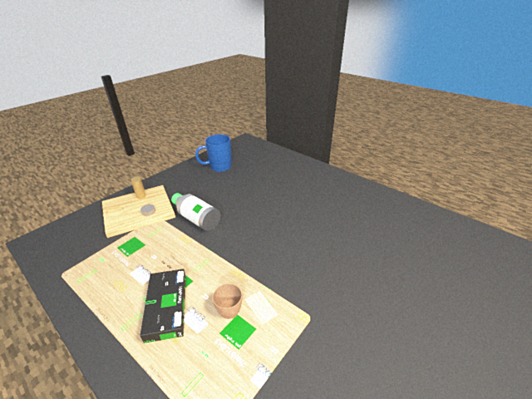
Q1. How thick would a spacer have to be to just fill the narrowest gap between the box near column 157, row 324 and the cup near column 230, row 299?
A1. 59 millimetres

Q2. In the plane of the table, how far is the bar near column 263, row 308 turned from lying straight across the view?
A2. 57°

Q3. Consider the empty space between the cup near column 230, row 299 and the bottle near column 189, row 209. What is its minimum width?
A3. 202 millimetres

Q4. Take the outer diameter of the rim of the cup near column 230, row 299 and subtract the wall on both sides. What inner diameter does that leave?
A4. 52 millimetres

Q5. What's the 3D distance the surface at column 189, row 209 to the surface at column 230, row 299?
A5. 265 millimetres

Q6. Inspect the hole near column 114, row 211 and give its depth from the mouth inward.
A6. 5 millimetres

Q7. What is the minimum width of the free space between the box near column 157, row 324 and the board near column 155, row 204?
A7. 194 millimetres

